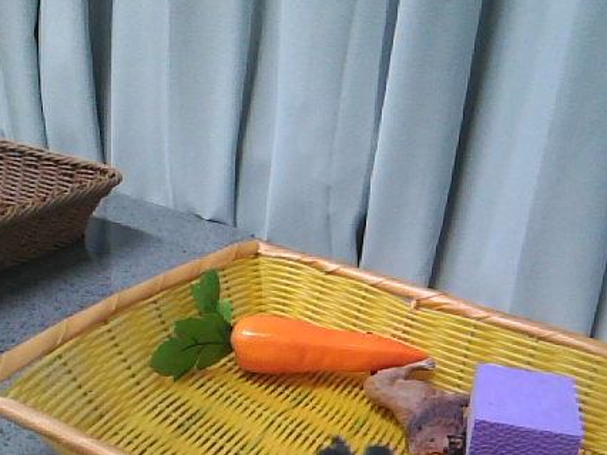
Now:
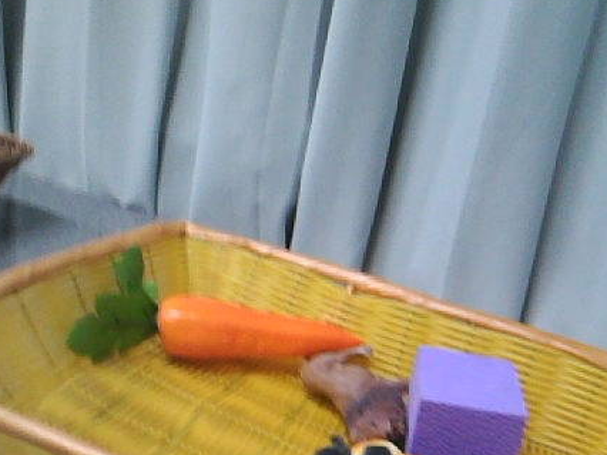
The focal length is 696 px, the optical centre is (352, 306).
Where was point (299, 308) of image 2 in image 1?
[366, 323]
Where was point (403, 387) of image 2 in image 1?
[464, 401]
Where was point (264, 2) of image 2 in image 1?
[329, 23]
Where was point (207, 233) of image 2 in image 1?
[278, 253]
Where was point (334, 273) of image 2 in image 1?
[398, 288]
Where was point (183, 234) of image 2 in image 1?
[256, 255]
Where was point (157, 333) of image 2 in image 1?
[232, 350]
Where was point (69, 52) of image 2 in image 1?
[153, 79]
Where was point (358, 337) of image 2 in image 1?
[422, 350]
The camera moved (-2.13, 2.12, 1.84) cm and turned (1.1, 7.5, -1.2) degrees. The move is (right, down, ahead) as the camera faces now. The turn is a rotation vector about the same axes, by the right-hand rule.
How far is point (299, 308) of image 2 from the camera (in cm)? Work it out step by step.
Match in image 1: (366, 323)
Lens distortion: small
Corrected for the turn = (366, 323) rotated by (-1.1, -7.5, 1.2) degrees = (274, 336)
Parallax in y = 336 − 308 = 28 px
Pixels from centre = 336 − 306 = 30 px
Depth = (focal length × move down − pixels from centre × move ahead) / parallax = (696 × 2.12 − 30 × 1.84) / 28 = (1475.52 − 55.2) / 28 = 1420.32 / 28 = 50.7 cm
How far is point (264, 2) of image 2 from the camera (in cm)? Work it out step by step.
Match in image 1: (329, 23)
Lens distortion: small
Corrected for the turn = (329, 23) rotated by (-1.1, -7.5, 1.2) degrees = (243, 34)
Parallax in y = 34 − 2 = 32 px
Pixels from centre = 34 − 306 = -272 px
Depth = (focal length × move down − pixels from centre × move ahead) / parallax = (696 × 2.12 − (-272) × 1.84) / 32 = (1475.52 − (-500.48)) / 32 = 1976 / 32 = 61.8 cm
